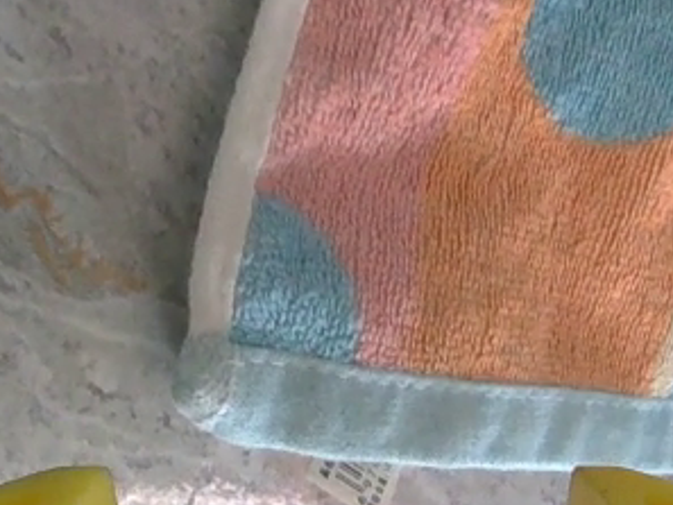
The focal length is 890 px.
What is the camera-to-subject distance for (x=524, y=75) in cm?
14.8

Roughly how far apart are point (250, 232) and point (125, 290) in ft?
0.07

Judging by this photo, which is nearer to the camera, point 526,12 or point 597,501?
point 597,501

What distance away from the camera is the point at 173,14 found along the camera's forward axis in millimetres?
121

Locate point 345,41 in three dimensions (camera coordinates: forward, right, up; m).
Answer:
(0.129, 0.001, 0.031)

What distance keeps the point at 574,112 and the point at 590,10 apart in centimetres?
1.8

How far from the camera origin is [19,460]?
0.408 feet

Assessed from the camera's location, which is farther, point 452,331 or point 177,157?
point 452,331

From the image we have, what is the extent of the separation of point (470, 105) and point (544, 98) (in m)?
0.02

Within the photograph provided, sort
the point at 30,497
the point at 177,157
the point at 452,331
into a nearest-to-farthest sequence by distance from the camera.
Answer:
the point at 30,497
the point at 177,157
the point at 452,331

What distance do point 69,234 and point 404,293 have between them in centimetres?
5.5

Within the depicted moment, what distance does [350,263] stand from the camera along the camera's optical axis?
5.54 inches

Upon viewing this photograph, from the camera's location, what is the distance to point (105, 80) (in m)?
0.12

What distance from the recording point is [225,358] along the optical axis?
130mm

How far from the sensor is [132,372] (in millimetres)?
130

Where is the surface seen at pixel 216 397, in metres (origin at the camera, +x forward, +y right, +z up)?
(0.130, -0.017, -0.021)

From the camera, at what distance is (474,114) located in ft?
0.48

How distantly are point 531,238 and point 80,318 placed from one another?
8.1 centimetres

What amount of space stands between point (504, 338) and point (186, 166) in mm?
68

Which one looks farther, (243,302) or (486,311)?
(486,311)

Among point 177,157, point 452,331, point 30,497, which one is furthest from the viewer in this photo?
point 452,331

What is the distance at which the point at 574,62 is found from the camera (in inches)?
6.02

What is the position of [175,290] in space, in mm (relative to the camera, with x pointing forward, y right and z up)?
(130, -23, -5)
